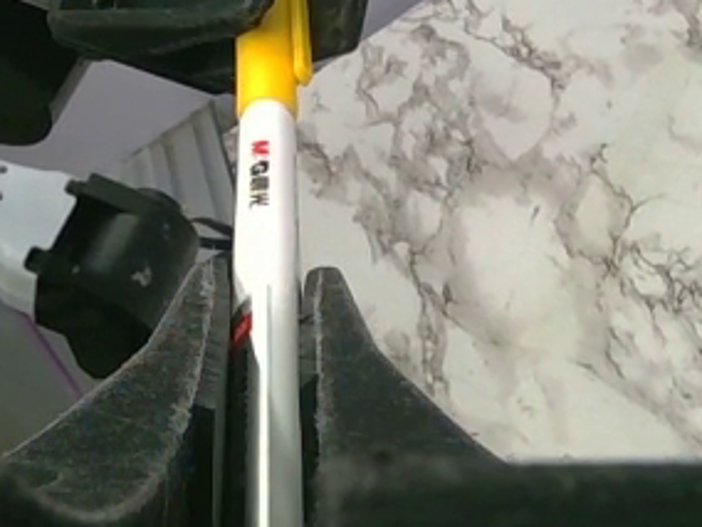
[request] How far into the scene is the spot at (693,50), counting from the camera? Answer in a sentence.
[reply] The depth is 558 millimetres.
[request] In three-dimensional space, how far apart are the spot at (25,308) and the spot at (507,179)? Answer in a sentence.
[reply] My estimate is 280 millimetres.
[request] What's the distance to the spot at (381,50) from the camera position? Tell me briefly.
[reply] Estimated at 726 millimetres.
